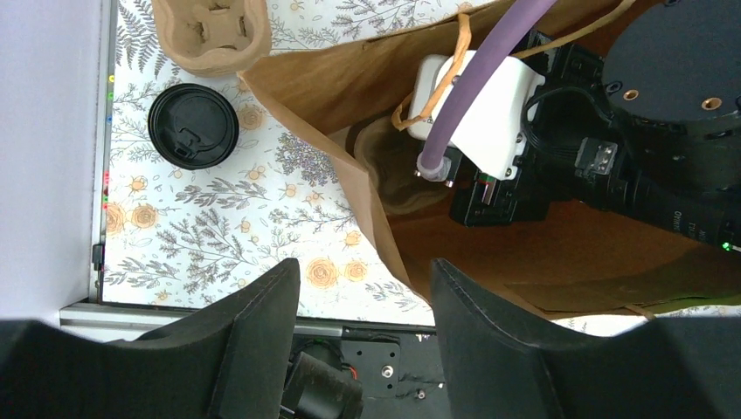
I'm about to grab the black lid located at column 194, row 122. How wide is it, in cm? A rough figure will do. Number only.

10

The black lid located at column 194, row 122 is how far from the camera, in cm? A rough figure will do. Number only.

42

